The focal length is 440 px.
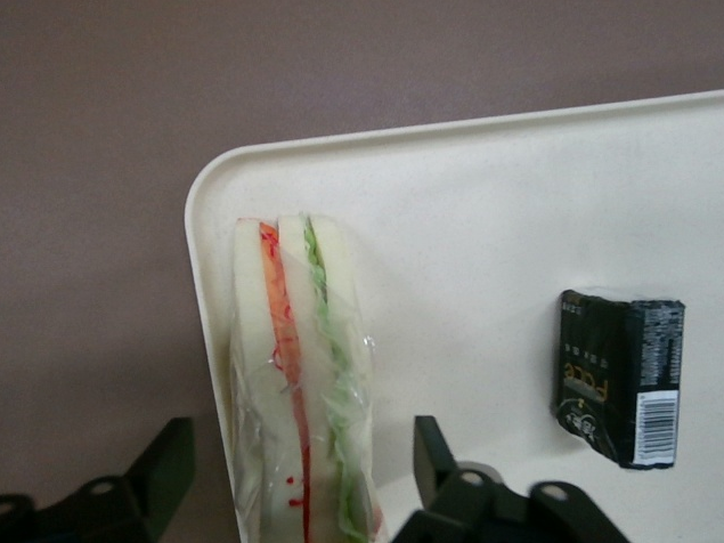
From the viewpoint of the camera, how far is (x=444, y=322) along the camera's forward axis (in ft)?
0.745

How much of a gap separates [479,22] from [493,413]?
0.656 ft

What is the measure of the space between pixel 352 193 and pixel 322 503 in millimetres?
138

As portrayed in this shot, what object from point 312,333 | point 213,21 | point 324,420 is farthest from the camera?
point 213,21

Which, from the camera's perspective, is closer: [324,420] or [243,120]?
[324,420]

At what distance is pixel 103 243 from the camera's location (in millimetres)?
214

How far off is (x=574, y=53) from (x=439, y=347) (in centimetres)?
16.5

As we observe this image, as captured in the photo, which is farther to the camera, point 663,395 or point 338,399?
point 663,395

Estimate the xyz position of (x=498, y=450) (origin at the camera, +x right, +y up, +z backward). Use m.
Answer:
(0.073, -0.096, -0.234)

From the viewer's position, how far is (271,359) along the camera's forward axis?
16.1cm

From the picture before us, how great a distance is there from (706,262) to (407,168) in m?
0.171

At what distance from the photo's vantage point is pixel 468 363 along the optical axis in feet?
0.753

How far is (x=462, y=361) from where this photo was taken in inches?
9.03

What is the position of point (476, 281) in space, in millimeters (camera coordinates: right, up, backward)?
(59, -5, -227)

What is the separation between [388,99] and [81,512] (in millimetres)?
199

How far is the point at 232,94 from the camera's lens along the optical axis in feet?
0.700

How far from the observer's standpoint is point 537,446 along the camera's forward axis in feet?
0.775

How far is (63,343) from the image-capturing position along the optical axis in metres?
0.215

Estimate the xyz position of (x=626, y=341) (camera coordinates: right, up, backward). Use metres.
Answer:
(0.113, -0.030, -0.186)

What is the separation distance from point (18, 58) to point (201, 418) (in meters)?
0.189

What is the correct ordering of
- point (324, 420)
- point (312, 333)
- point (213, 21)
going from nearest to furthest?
point (324, 420) → point (312, 333) → point (213, 21)

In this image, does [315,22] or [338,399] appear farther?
[315,22]

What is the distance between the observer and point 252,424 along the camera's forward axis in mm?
153
